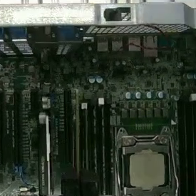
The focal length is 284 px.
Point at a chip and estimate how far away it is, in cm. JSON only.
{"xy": [147, 170], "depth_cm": 34.5}
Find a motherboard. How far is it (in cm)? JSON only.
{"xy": [12, 134], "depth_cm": 34.8}
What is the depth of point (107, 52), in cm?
35.1
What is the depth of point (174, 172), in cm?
34.9
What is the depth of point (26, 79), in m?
0.35
